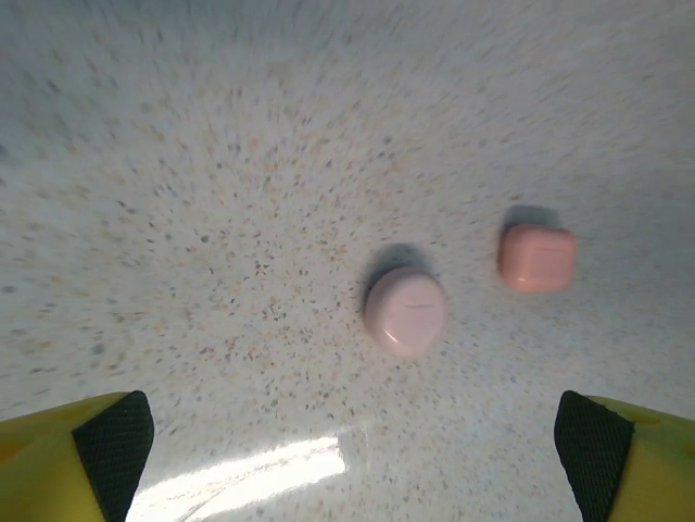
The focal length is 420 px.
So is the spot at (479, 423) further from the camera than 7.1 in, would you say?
yep
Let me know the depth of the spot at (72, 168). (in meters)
0.164
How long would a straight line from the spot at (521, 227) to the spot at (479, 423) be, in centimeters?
13.6
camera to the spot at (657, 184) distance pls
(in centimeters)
36.8
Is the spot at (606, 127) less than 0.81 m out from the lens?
yep
